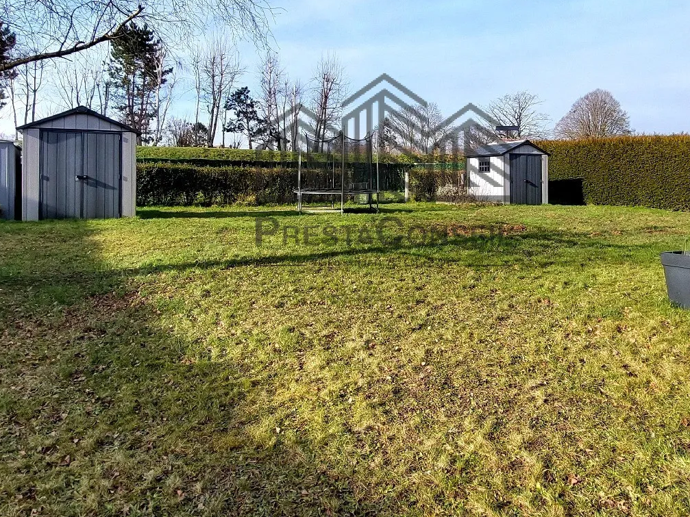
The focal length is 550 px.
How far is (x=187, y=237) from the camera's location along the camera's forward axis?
9116mm

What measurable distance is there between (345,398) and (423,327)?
1.43m

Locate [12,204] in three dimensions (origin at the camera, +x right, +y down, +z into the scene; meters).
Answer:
(-7.09, -1.31, 12.42)

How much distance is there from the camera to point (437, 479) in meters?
2.67

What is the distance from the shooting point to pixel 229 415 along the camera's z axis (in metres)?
3.37

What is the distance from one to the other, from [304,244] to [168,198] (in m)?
8.30

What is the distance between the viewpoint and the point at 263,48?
6.06 metres

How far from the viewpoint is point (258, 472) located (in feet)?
9.16

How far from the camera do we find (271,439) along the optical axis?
10.1 feet

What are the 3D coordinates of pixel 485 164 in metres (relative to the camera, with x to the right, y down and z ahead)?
(5.16, -3.57, 19.52)

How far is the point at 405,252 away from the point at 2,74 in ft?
17.3

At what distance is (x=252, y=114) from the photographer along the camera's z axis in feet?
101

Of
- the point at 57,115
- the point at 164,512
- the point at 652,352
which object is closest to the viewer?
the point at 164,512

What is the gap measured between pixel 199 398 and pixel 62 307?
8.35 ft

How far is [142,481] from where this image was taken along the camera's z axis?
2.73m

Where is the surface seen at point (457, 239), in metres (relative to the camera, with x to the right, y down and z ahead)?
(1.92, -0.40, 9.26)

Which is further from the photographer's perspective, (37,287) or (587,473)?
(37,287)

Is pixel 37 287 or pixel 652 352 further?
pixel 37 287

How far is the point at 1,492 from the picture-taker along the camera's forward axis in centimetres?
268

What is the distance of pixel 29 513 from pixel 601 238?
9.55 m

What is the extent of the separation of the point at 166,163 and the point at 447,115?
48.5 ft

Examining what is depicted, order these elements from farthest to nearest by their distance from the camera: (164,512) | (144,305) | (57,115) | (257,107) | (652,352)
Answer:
(257,107) → (57,115) → (144,305) → (652,352) → (164,512)
